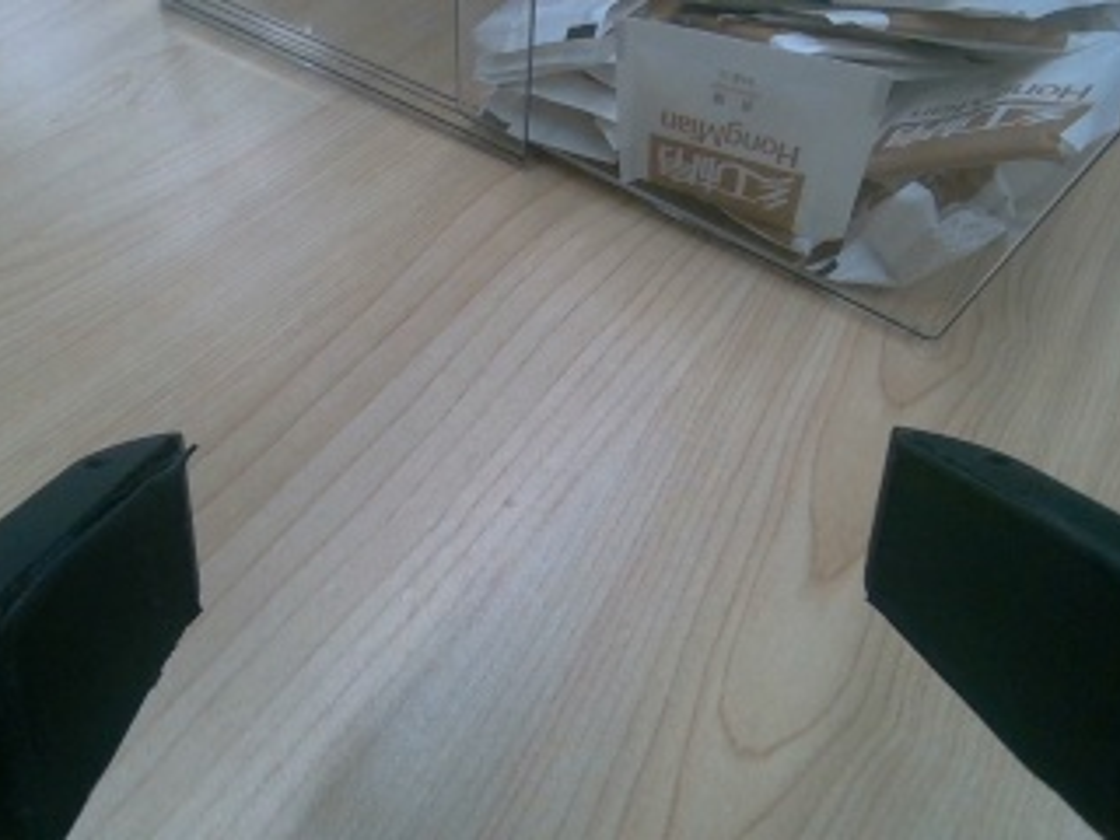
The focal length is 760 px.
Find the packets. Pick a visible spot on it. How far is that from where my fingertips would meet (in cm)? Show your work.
Where the fingertips would meet: at (516, 470), depth ≈ 11.4 cm
Packets: at (743, 120), depth ≈ 19.1 cm
Ahead = object depth - fingertip depth = 19.1 - 11.4 = 7.7 cm
Right of the fingertips ≈ 6.4 cm
Down from the fingertips ≈ -8.3 cm
Straight-line distance = √(ahead² + right² + down²) = √(7.7² + 6.4² + (-8.3)²) = 13.0 cm
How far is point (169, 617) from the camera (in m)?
0.09
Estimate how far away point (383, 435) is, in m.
0.19
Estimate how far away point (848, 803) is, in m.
0.14
